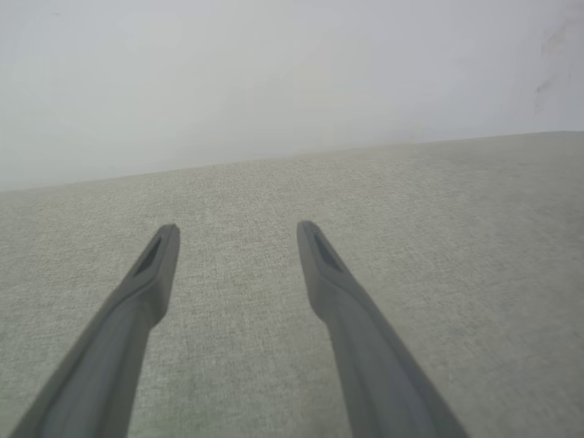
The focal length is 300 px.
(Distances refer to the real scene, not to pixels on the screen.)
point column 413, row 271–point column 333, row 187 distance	11.6 cm
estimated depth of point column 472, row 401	13.6 cm
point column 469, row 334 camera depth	16.2 cm
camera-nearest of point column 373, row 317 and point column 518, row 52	Point column 373, row 317
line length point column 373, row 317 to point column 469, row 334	12.1 cm
